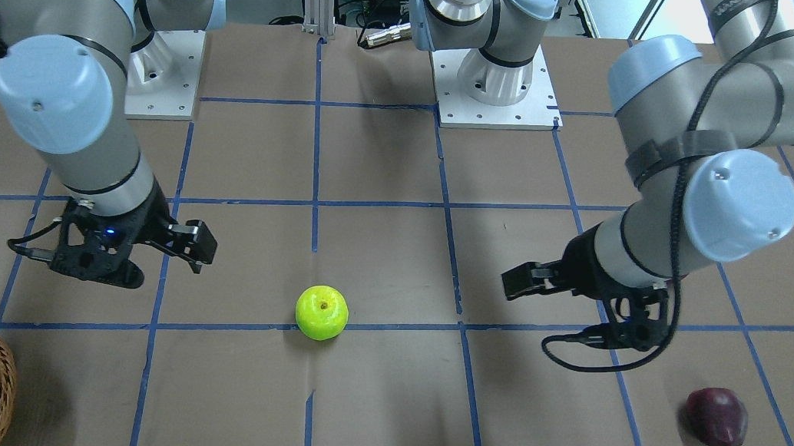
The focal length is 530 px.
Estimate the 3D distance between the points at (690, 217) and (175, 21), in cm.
87.6
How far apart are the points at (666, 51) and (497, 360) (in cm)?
52.6
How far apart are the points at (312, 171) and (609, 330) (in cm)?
62.9
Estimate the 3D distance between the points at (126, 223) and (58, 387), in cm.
42.4
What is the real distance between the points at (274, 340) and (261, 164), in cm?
35.0
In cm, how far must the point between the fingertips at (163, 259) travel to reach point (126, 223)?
17.4
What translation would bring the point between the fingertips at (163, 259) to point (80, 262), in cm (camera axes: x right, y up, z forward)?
-1.2, 0.0, -17.9
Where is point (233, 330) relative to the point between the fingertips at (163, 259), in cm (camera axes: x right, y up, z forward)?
5.0, -11.6, 16.6
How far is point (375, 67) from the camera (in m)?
1.144
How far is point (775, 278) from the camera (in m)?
0.939
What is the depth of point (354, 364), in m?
0.828
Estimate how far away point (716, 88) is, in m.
0.426
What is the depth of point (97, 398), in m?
0.781
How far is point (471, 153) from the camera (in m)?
1.046
